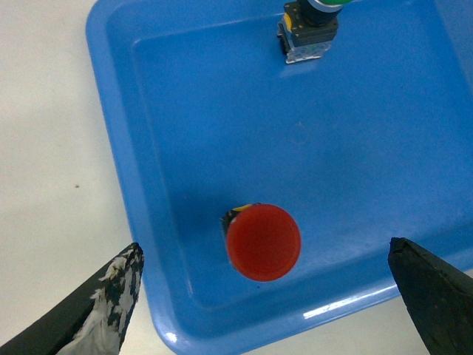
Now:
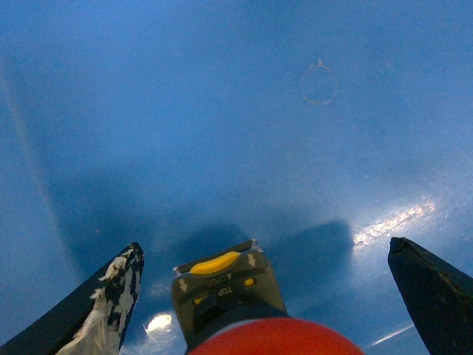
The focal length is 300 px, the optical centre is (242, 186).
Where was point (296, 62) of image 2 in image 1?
[288, 121]
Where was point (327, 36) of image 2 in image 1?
[304, 110]
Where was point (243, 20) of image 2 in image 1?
[263, 98]
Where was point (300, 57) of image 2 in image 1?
[290, 118]
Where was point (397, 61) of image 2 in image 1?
[340, 125]
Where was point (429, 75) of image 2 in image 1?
[355, 134]
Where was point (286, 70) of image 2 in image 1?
[282, 124]
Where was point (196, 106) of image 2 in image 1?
[237, 137]
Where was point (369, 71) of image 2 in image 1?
[325, 129]
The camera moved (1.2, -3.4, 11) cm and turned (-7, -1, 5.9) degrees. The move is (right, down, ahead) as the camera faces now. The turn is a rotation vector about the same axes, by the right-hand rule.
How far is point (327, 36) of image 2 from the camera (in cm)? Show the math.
Same point in image 1: (304, 110)
Lens distortion: small
With the camera's turn undone = (304, 110) rotated by (7, 1, -5.9) degrees = (302, 63)
Disparity in y = 63 - 36 = 27 px
Pixels from centre = 63 - 186 = -123 px
Depth = (focal length * move down - pixels from centre * move ahead) / disparity = (300 * (-3.4) - (-123) * 11) / 27 = (-1020 - (-1353)) / 27 = 333 / 27 = 12.3 cm
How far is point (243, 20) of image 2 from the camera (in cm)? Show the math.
Same point in image 1: (263, 98)
Lens distortion: small
With the camera's turn undone = (263, 98) rotated by (7, 1, -5.9) degrees = (258, 54)
Disparity in y = 54 - 20 = 34 px
Pixels from centre = 54 - 186 = -132 px
Depth = (focal length * move down - pixels from centre * move ahead) / disparity = (300 * (-3.4) - (-132) * 11) / 34 = (-1020 - (-1452)) / 34 = 432 / 34 = 12.7 cm
